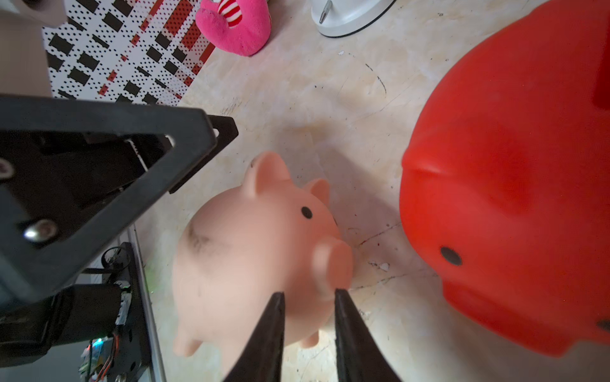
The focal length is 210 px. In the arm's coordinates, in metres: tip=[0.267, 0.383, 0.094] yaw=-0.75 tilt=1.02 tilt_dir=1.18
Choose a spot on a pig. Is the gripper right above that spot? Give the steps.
Pig: at (247, 264)
Spot straight below the gripper: (309, 309)
Offset right in the image ≈ -0.021 m
Offset up in the image ≈ 0.017 m
Image right, in the arm's axes = (cos(yaw), sin(yaw)) = (cos(-0.75), sin(-0.75)) = (0.732, -0.682)
Image up, in the arm's axes = (-sin(yaw), cos(yaw)) = (0.682, 0.732)
Move = offset right × image right + offset up × image up = -0.021 × (0.732, -0.682) + 0.017 × (0.682, 0.732) = (-0.004, 0.027) m
Goal = tip + move = (0.267, 0.383) + (-0.004, 0.027) = (0.263, 0.410) m
Length of the move = √((-0.004)² + 0.027²) = 0.027 m
Lined up (within 0.02 m)? 0.027 ≥ 0.02, so no
